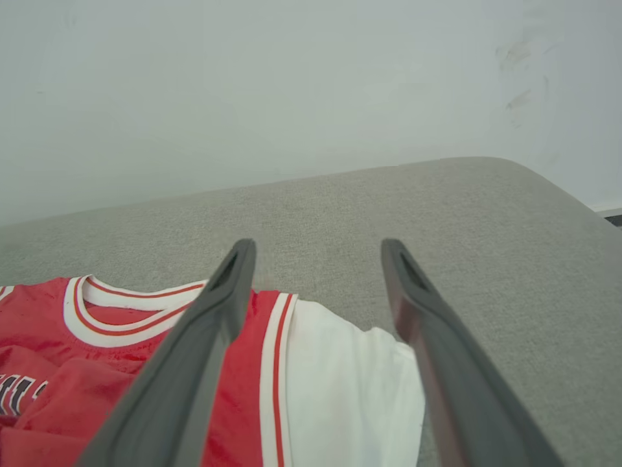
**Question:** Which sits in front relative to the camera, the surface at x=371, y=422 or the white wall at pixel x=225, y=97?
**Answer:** surface at x=371, y=422

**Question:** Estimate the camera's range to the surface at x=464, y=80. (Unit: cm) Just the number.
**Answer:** 55.8

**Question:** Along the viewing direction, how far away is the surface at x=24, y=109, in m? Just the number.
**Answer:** 0.532

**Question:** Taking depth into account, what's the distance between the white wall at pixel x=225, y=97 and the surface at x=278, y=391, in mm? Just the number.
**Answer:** 496

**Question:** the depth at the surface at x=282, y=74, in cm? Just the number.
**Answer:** 53.1

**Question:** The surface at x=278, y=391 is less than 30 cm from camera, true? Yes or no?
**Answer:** Yes

